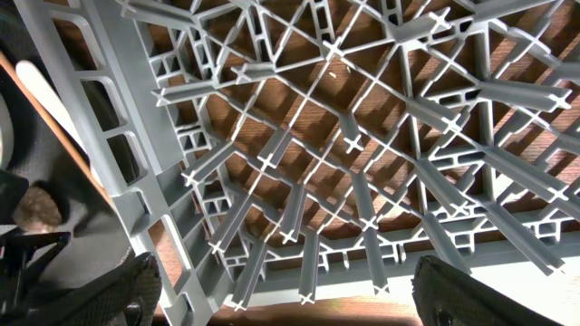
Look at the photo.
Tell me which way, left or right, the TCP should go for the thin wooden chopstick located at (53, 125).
Left!

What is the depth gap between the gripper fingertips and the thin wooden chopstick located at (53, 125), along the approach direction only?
211 millimeters forward.

